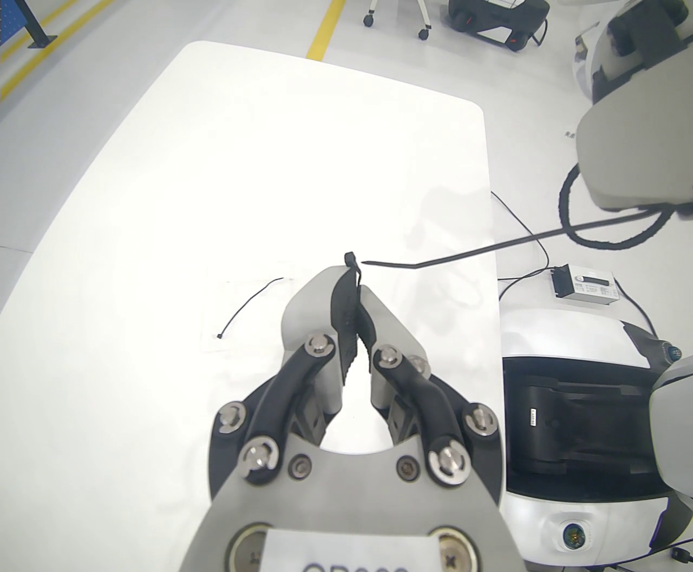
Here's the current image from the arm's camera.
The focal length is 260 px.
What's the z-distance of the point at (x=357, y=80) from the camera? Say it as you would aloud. Forty-seven centimetres.
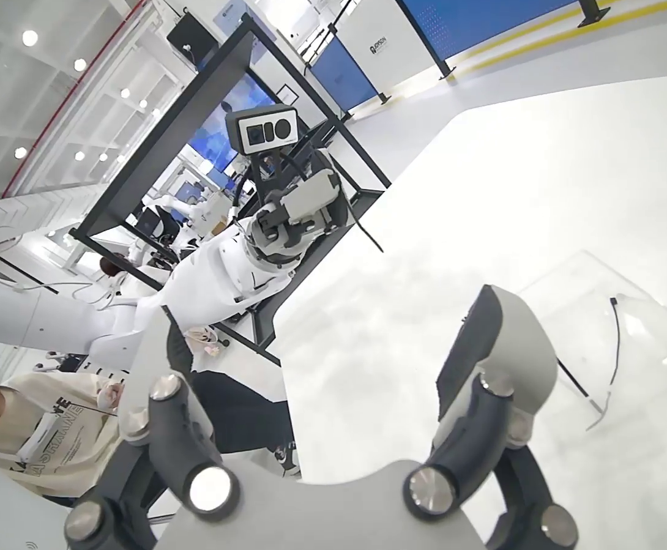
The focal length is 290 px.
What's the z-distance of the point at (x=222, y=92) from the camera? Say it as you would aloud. Ninety-nine centimetres.
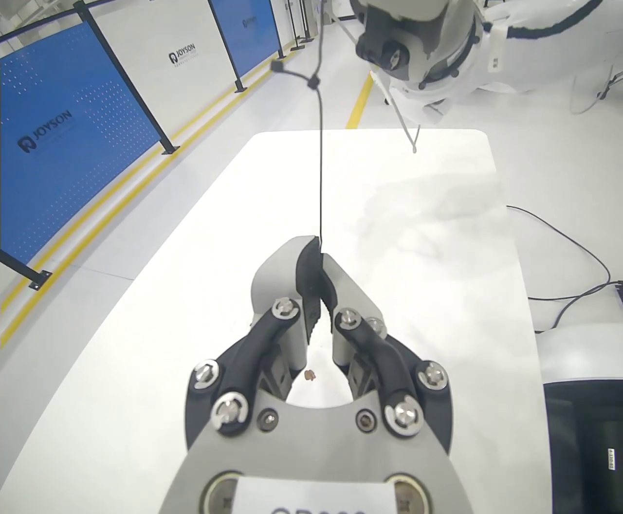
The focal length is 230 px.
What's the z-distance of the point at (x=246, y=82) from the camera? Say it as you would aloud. Two hundred eighty-five centimetres.
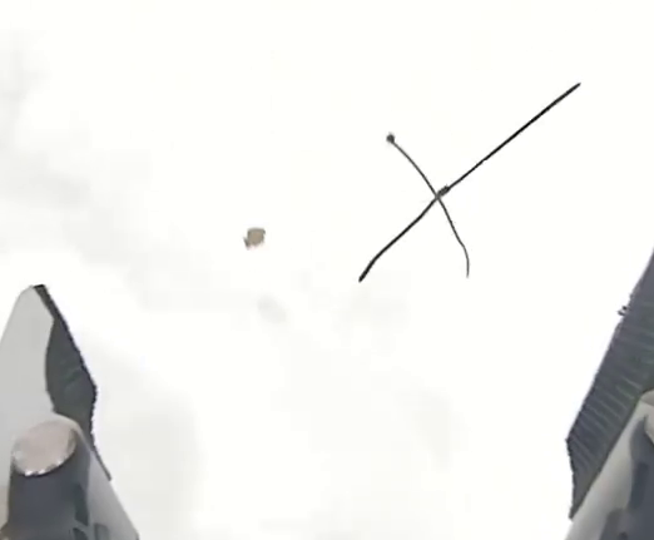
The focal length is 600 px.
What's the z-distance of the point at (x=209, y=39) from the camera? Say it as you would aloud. Thirty-nine centimetres.
